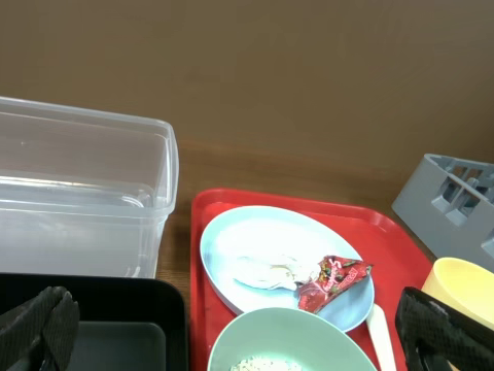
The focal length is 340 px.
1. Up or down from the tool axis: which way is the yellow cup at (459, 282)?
In the gripper's own frame, the vertical direction toward the yellow cup at (459, 282) is down.
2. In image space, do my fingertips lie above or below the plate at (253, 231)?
The fingertips appear below the plate at (253, 231) in the picture.
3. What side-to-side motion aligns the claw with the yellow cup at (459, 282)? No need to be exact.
Roughly 20 cm right.
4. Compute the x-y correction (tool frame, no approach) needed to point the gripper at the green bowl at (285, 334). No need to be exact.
Move the gripper 4 cm right and 16 cm down.
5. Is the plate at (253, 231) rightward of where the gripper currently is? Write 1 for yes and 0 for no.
1
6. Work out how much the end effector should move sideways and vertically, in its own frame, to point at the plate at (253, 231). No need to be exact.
The in-plane displacement from the gripper axis to the plate at (253, 231) amounts to 2 cm right and 15 cm down.
